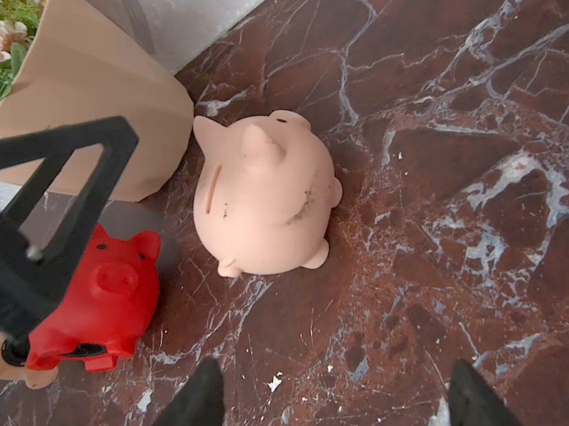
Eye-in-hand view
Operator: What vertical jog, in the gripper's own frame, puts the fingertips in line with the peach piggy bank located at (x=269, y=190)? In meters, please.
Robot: Down: 0.046m
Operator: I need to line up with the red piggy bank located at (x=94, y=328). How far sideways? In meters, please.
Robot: Left: 0.202m
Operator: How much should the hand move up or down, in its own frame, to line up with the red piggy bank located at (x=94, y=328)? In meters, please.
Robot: Down: 0.178m
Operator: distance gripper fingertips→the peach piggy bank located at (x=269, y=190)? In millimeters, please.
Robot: 169mm
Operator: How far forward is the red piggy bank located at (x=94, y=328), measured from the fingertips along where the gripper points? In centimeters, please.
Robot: 16.6cm
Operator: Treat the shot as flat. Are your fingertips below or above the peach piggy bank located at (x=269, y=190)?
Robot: Below
